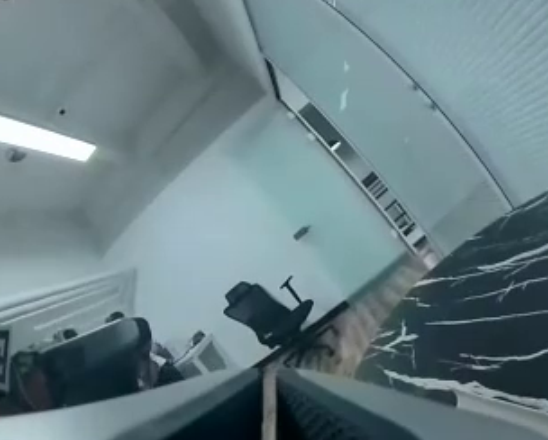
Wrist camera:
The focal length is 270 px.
From the camera's point of view, which is nearer: the spot at (125, 20) or the spot at (202, 132)? When the spot at (125, 20) and the spot at (202, 132) are compared by distance to the camera, the closer is the spot at (125, 20).
please estimate depth for the spot at (60, 237)
Give it in feet. The scene depth at the spot at (60, 237) is 9.8 feet.
How far from the camera would you say the spot at (154, 121) is, in feet? The range from the camera to the spot at (154, 121) is 10.9 feet.
What is the distance between the camera and the spot at (285, 148), in feet? The camera is separated from the spot at (285, 148) by 9.9 feet.
I'd like the distance from the camera to the spot at (502, 255). Give it in feet. Along the camera's viewing axis, the spot at (502, 255) is 1.6 feet out.
Tell me the distance from the viewpoint to the spot at (327, 132). Give it in feet. The depth of the spot at (327, 132) is 9.8 feet.
Find the real distance, not the image one, between the spot at (125, 20) and the spot at (327, 132). Give it in feet. The distance from the spot at (125, 20) to the spot at (327, 132) is 7.7 feet.
